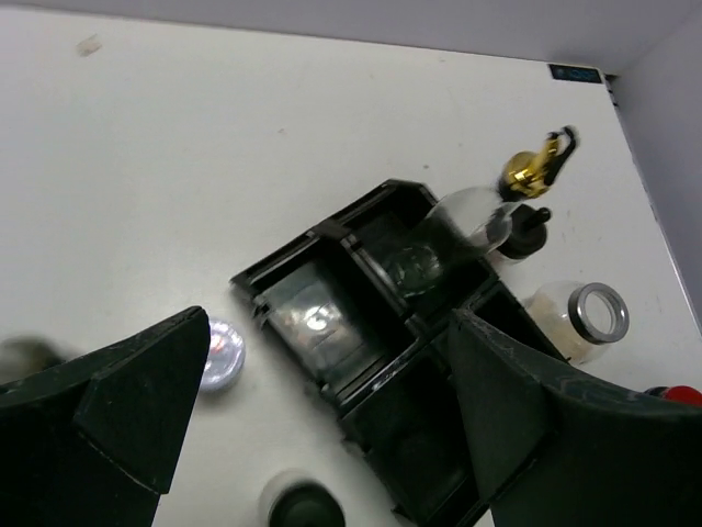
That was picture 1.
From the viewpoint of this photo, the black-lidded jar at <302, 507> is 33.4 cm away.
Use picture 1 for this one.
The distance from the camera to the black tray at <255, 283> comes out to 46.3 cm.
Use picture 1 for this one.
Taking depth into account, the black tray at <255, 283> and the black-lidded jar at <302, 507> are 22.3 cm apart.
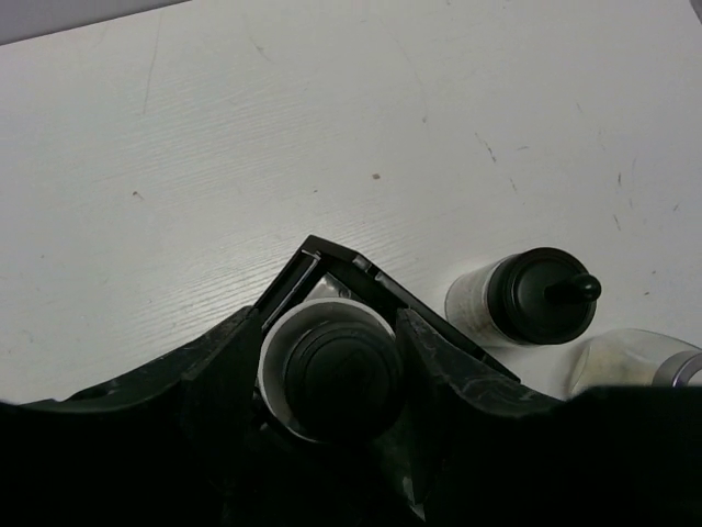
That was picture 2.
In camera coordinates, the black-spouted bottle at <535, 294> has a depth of 26.1 cm.
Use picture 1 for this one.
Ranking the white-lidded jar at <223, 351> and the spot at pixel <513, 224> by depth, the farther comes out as the spot at pixel <513, 224>.
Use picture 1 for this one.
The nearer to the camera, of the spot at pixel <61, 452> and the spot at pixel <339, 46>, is the spot at pixel <61, 452>.
